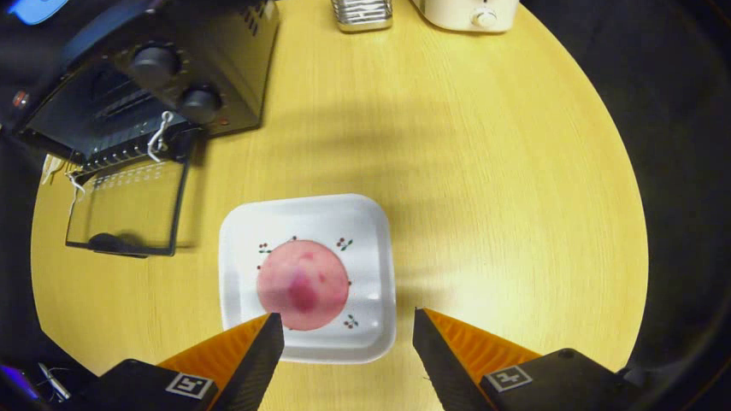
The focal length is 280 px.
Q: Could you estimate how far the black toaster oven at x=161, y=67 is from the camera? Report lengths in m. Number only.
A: 0.135
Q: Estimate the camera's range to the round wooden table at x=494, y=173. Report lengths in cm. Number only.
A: 24.6
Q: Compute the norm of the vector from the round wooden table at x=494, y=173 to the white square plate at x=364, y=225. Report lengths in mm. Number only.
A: 138
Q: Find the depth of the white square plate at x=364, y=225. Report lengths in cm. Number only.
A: 23.6
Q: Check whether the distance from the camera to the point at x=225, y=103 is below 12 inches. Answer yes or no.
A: Yes
